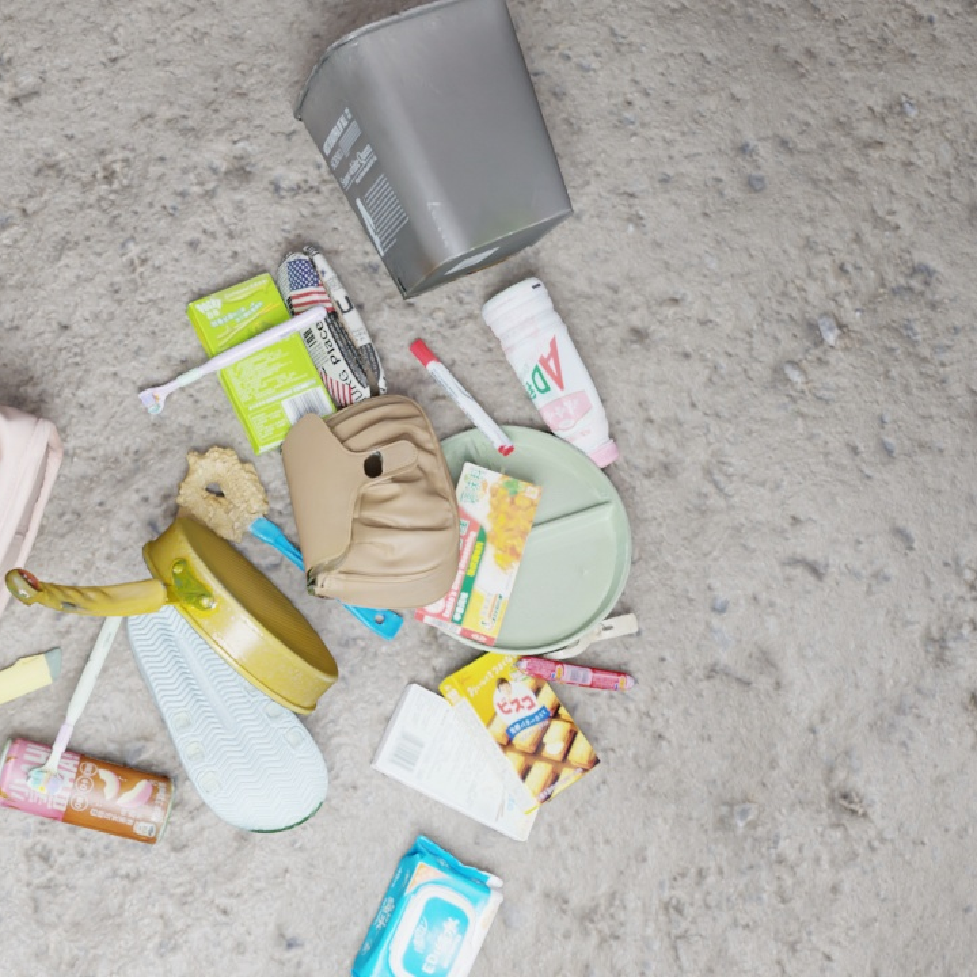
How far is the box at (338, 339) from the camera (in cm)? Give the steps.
Edges: (296, 252), (365, 398)
Actual size across the view ≈ 15.3 cm
Apparent size = sqrt((365 - 296)^2 + (398 - 252)^2) = 161 px
Focal length ≈ 1250 px
Distance = focal length * actual size / apparent size = 1250 * 15.3 / 161 = 118.8 cm
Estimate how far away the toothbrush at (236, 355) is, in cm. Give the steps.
Edges: (143, 406), (326, 316)
Actual size across the view ≈ 18.7 cm
Apparent size = sqrt((326 - 143)^2 + (406 - 316)^2) = 204 px
Distance = focal length * actual size / apparent size = 1250 * 18.7 / 204 = 114.6 cm
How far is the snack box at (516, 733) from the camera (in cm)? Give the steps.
Edges: (471, 661), (577, 781)
Actual size across the view ≈ 14.5 cm
Apparent size = sqrt((577 - 471)^2 + (781 - 661)^2) = 160 px
Distance = focal length * actual size / apparent size = 1250 * 14.5 / 160 = 113.3 cm
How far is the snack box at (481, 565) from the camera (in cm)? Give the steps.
Edges: (505, 473), (453, 635)
Actual size across the view ≈ 15.5 cm
Apparent size = sqrt((505 - 453)^2 + (635 - 473)^2) = 170 px
Distance = focal length * actual size / apparent size = 1250 * 15.5 / 170 = 114.0 cm
